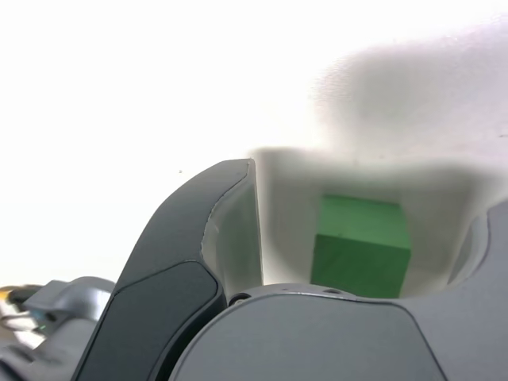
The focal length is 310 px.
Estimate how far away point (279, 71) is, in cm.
15.0
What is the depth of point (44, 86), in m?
0.193
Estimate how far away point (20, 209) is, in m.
0.255
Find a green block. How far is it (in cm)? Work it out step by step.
Position in the image: (362, 248)
Endpoints: (315, 241), (409, 254)
Size in pixels = sqrt((409 - 315)**2 + (254 - 241)**2) = 95 px
Real size ~ 4.0 cm
Depth = focal length * real size / size in pixels = 310 * 4.0 / 95 = 13.1 cm
